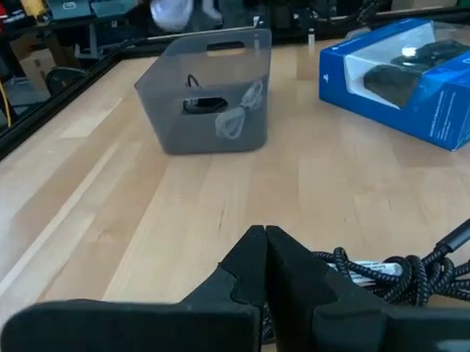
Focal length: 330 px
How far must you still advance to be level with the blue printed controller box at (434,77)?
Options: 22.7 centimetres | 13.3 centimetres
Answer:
22.7 centimetres
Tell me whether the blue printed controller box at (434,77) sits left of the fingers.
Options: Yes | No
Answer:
No
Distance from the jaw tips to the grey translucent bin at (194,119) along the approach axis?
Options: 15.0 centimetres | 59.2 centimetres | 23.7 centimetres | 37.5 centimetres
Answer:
23.7 centimetres
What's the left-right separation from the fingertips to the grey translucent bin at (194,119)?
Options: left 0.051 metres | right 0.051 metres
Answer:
left 0.051 metres
